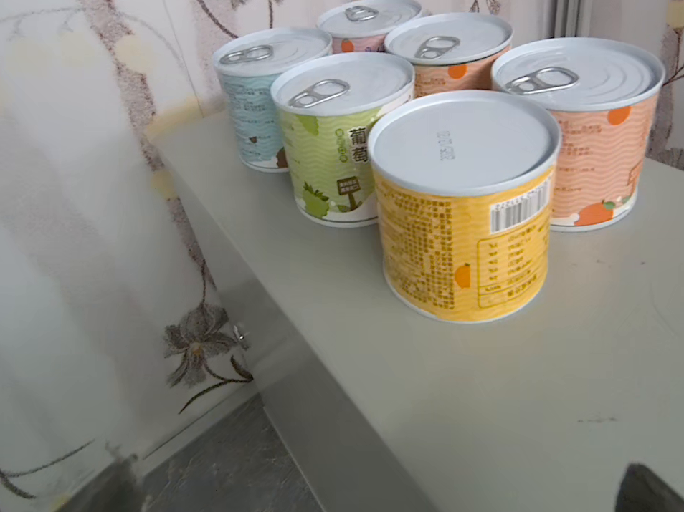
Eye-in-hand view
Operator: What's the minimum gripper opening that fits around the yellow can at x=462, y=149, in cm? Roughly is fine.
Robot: Somewhere near 6cm.
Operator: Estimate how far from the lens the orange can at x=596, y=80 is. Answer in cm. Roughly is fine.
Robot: I'd say 22cm.
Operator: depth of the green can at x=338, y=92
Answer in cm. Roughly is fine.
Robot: 24cm or so.
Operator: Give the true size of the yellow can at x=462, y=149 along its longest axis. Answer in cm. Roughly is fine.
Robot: It's about 9cm long.
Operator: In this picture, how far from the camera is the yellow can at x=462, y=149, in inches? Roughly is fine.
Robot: 7in.
